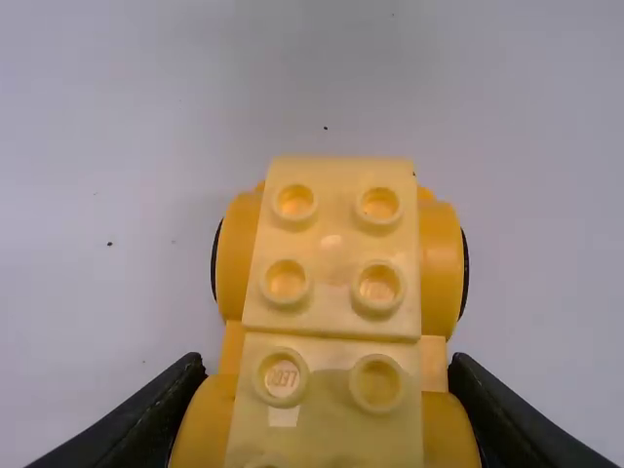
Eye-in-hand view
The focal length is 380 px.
- How far does the camera sit from the surface at (391, 34), in centimetres?
- It's 16.2 centimeters away.
- Depth to the surface at (409, 233), please. [centimetres]
- About 7.4 centimeters from the camera.
- What depth would a depth sensor at the camera report for the surface at (282, 32), in centimetres?
- About 16.4 centimeters from the camera.
- How far is the surface at (130, 219) from where the picture was taken, in centimetres?
- The camera is 12.6 centimeters from the surface at (130, 219).
- how far between the surface at (409, 233) and the surface at (604, 402)
[centimetres]
- It comes to 7.5 centimeters.
- How far back from the lens is the surface at (228, 445), in centimetres?
- Approximately 6.1 centimeters.
- For this image, determine the depth of the surface at (604, 402). [centimetres]
- I'd estimate 9.8 centimeters.
- Where along the depth axis is the surface at (123, 161), counting from the camera, in centimetres?
- The camera is 13.7 centimeters from the surface at (123, 161).
